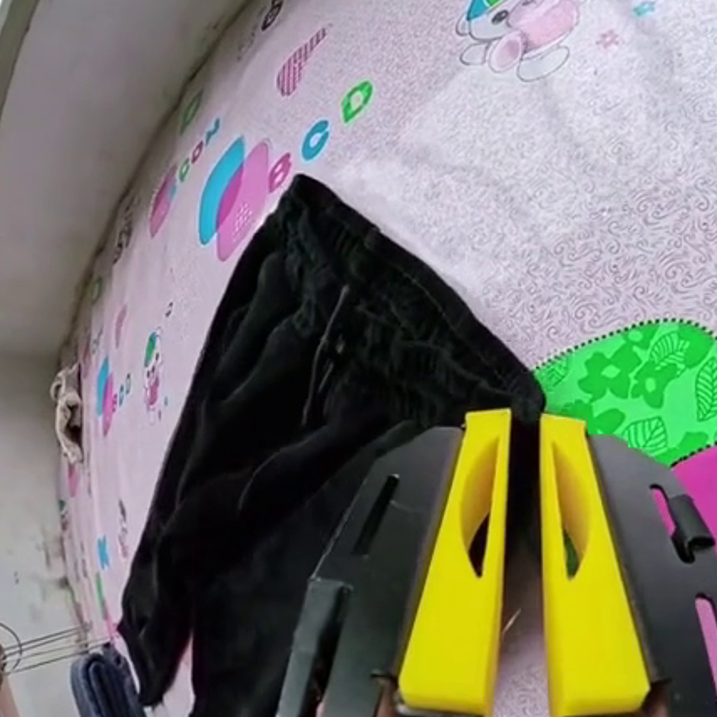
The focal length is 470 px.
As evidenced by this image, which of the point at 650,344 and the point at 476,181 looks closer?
the point at 650,344

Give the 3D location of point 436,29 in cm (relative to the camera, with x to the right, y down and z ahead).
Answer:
(6.6, -41.8, 52.4)

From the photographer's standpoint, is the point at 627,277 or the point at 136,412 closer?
the point at 627,277

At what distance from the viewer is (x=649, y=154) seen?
0.984 ft

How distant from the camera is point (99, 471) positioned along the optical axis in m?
1.59

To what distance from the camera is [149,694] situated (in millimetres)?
1067

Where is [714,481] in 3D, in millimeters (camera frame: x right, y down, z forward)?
(223, 78, 233)

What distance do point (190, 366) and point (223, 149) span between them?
451 mm

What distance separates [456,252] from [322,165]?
31.0 centimetres

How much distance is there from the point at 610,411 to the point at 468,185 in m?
0.26

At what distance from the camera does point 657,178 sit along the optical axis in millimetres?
293

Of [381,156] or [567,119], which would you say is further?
[381,156]

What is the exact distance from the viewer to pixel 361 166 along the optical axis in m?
0.58

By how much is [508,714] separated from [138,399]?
3.726 feet

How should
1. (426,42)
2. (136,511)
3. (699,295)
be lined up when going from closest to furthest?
1. (699,295)
2. (426,42)
3. (136,511)

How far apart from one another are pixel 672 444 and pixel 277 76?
92.8 cm

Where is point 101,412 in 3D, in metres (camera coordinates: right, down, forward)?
(-0.916, 0.162, 1.592)

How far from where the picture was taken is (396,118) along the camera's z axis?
1.785ft

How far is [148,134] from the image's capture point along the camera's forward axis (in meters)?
1.52

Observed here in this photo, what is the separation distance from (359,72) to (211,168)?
19.28 inches

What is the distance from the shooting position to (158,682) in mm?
1021

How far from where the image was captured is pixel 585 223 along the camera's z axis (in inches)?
13.19

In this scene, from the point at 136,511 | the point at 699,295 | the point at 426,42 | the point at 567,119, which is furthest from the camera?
the point at 136,511
